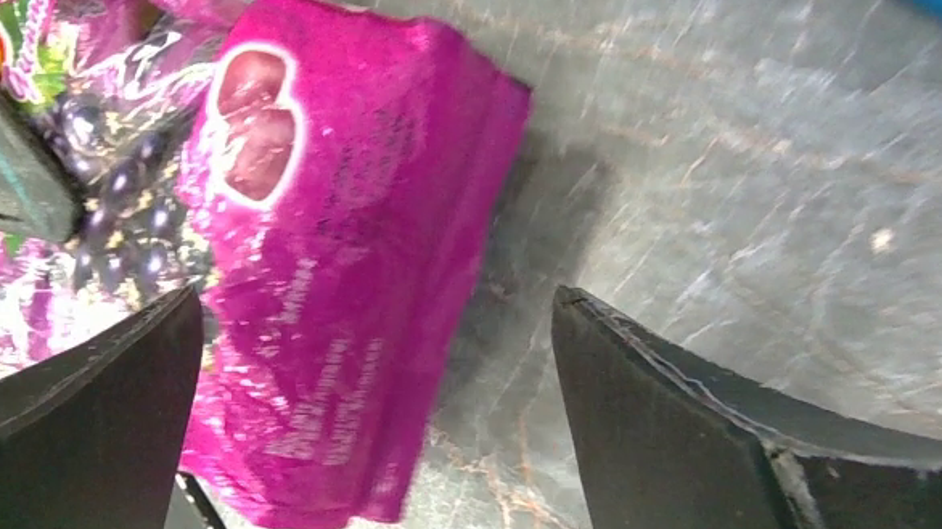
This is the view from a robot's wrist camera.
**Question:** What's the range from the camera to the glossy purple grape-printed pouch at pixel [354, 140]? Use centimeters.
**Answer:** The depth is 16.0 cm.

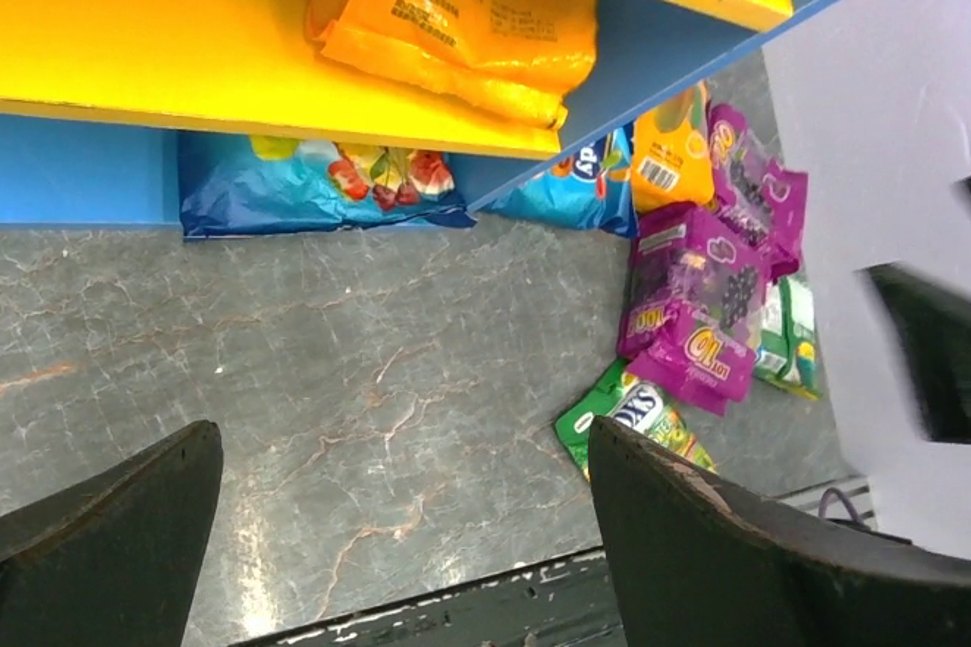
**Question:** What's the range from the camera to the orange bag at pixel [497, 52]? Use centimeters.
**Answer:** The depth is 28.4 cm.

